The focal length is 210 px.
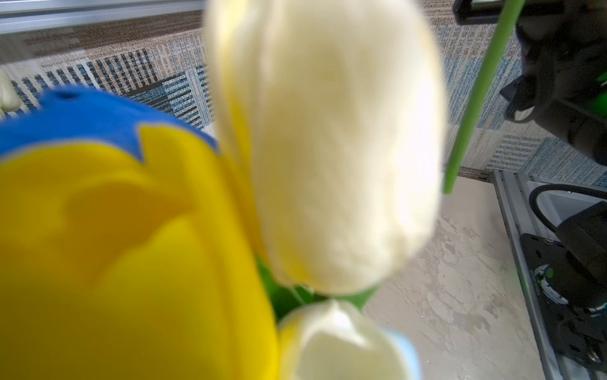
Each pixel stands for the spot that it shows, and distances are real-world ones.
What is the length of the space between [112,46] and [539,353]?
2.695 ft

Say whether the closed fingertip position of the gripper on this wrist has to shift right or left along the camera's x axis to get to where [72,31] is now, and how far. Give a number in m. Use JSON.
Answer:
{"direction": "left", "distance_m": 0.356}

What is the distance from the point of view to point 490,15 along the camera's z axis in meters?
0.124

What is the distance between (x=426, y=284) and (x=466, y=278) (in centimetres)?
7.2

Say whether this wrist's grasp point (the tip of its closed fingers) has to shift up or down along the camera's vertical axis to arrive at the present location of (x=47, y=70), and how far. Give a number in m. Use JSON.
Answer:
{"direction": "up", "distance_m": 0.217}

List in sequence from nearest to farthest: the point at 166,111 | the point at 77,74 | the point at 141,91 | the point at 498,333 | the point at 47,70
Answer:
the point at 498,333, the point at 47,70, the point at 77,74, the point at 141,91, the point at 166,111

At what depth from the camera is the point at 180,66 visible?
1.705ft

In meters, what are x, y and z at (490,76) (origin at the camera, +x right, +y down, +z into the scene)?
(0.073, -0.037, 0.078)

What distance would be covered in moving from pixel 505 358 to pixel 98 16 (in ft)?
2.455

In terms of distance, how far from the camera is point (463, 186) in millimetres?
530

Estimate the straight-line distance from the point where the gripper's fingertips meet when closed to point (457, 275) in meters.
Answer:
0.417

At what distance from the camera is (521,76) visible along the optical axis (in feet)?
0.551

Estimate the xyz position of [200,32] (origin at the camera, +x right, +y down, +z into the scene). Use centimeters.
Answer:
(-23.2, -36.0, 54.2)

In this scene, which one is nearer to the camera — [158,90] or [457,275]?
[457,275]

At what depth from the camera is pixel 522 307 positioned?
332 millimetres

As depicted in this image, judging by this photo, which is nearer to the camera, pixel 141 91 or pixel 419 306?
pixel 419 306

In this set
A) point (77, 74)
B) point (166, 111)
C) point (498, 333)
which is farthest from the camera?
point (166, 111)

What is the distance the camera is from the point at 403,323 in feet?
1.068

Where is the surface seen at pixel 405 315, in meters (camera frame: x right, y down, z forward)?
(0.179, 0.193, 0.333)

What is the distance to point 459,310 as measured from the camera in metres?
0.333

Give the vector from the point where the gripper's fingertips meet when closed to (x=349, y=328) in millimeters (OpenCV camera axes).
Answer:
(20, -7, -26)

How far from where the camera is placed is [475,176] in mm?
593

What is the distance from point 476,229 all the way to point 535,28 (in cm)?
43.1

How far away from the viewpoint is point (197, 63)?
558 mm

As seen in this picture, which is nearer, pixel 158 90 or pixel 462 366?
pixel 462 366

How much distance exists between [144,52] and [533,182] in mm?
943

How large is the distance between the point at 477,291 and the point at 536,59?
35.3cm
